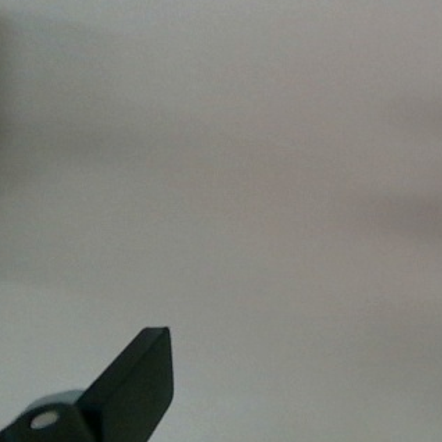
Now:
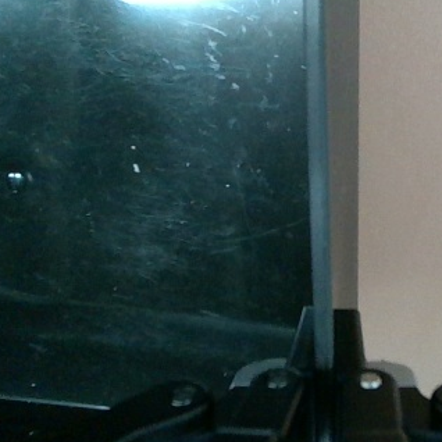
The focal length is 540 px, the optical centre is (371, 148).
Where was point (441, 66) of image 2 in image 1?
out of view
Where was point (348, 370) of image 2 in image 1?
on the gripper
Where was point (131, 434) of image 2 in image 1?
on the gripper
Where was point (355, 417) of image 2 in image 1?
on the gripper
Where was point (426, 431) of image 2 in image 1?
on the gripper
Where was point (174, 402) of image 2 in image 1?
on the gripper
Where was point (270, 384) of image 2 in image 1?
on the gripper
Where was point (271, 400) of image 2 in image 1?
on the gripper
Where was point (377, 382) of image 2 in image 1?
on the gripper
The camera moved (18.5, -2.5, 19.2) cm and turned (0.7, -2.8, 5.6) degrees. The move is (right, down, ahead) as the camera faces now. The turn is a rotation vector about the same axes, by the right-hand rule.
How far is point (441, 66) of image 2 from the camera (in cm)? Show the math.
Same point in image 1: out of view, so can't triangulate
Depth ≈ 24.3 cm
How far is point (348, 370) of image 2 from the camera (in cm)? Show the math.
Same point in image 1: it moves with the camera, so can't triangulate
Depth ≈ 12.4 cm
